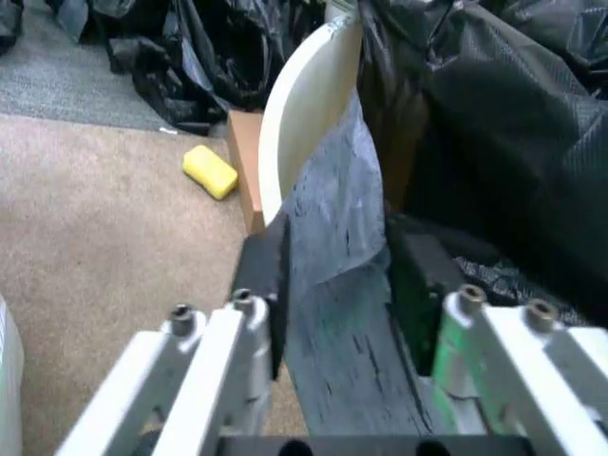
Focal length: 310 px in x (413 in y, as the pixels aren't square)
(1) checking depth order, the surface at (83, 401) or the yellow sponge at (210, 171) nearer the camera?
(a) the surface at (83, 401) (b) the yellow sponge at (210, 171)
Solution: (a)
(2) Judging from the image, how far is the surface at (20, 222) from the yellow sponge at (210, 171)?
(a) 0.178 m (b) 0.557 m (c) 0.987 m (d) 0.315 m
Solution: (d)
(3) The surface at (223, 194) is how far from the camera?
(a) 1.108 m (b) 0.654 m (c) 0.386 m (d) 0.228 m
Solution: (b)
(4) Next: the surface at (165, 118) or the surface at (28, 288), which is closer to the camera?
(a) the surface at (28, 288) (b) the surface at (165, 118)
Solution: (a)
(5) the depth at the surface at (20, 222)?
(a) 0.284 m (b) 0.484 m
Solution: (b)
(6) Tell me the distance from the viewpoint to the surface at (113, 270).
(a) 0.270 m (b) 0.488 m (c) 0.149 m
Solution: (b)
(7) Work out how far the surface at (39, 278) is from the camera's viewpoint.
(a) 0.445 m (b) 0.720 m (c) 1.163 m
Solution: (a)
